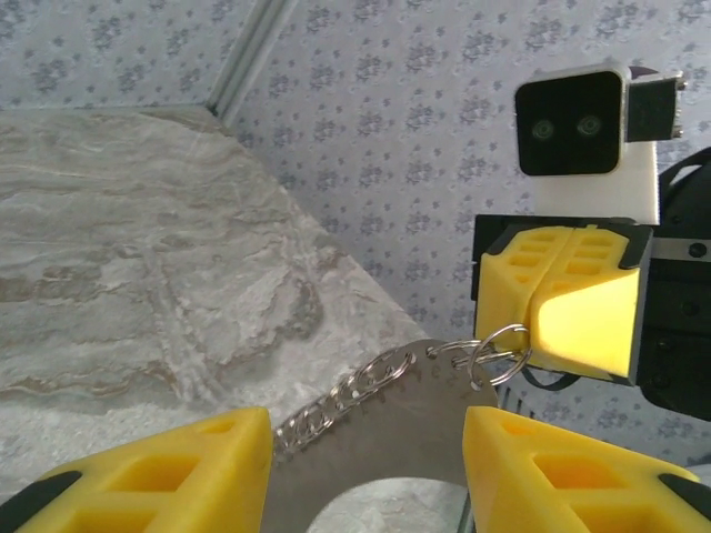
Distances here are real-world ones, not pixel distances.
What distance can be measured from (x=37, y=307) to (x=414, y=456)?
0.390 m

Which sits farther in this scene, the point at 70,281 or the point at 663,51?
the point at 663,51

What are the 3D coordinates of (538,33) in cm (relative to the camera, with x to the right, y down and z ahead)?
(24.2, -31.8, 58.8)

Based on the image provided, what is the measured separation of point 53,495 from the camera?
5.9 cm

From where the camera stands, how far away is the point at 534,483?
0.202 feet

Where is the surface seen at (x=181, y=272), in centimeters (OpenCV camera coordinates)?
(-20.7, 0.6, 50.1)

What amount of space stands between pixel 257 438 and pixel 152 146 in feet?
2.067

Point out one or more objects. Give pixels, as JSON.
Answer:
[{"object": "keyring", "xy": [333, 400]}]

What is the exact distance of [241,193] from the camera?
66.8 centimetres

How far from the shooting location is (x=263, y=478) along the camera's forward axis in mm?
90

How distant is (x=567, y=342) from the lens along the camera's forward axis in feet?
0.424

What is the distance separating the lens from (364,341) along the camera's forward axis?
24.54 inches

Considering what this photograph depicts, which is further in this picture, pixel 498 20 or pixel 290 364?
pixel 498 20

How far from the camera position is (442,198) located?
28.36 inches

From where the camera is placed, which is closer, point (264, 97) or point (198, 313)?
point (198, 313)

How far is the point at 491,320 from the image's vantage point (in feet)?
0.486

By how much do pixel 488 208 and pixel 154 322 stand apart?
0.507m

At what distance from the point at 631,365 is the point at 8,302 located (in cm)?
45.2
